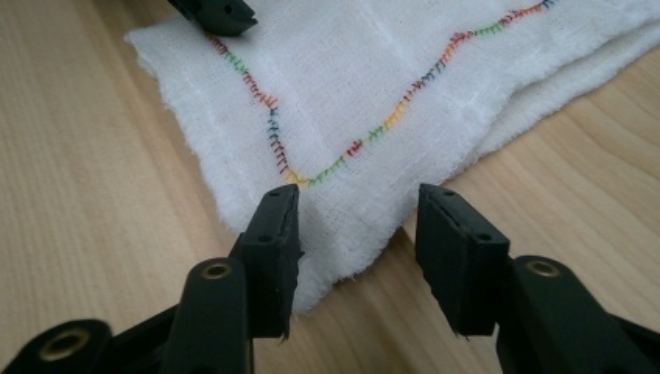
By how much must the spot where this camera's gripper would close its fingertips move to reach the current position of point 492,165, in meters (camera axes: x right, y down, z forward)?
(0.051, -0.014, 0.012)

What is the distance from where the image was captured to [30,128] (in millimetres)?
133

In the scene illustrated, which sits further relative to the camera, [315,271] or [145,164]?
[145,164]

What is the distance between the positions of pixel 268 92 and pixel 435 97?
0.195ft

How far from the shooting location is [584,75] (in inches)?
5.50

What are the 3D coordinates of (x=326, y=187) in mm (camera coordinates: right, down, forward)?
(-1, 0, 100)

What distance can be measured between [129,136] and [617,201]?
18.1 centimetres

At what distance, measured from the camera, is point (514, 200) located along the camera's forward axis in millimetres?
119

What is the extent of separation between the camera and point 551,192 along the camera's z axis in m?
0.120

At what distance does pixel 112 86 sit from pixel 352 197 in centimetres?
11.5

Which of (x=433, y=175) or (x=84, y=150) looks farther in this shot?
(x=84, y=150)

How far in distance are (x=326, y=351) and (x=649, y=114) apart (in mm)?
153

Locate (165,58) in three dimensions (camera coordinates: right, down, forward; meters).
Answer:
(-0.070, -0.055, 0.145)

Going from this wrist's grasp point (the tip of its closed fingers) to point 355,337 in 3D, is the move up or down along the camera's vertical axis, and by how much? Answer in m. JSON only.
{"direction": "down", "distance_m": 0.039}

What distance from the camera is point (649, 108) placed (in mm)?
134

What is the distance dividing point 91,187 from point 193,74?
0.058 meters

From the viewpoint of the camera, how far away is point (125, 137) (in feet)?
0.429

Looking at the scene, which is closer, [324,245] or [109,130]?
[324,245]

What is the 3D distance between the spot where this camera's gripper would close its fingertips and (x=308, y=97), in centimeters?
4.2

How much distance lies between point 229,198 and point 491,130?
0.325 ft

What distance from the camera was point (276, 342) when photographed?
4.01 inches

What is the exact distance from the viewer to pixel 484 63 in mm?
131

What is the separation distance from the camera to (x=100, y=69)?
14.5cm

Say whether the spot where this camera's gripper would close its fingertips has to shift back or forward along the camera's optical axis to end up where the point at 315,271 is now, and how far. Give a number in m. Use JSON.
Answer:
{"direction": "back", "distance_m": 0.018}

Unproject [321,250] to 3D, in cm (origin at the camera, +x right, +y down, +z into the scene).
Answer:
(-0.2, 1.8, 9.5)
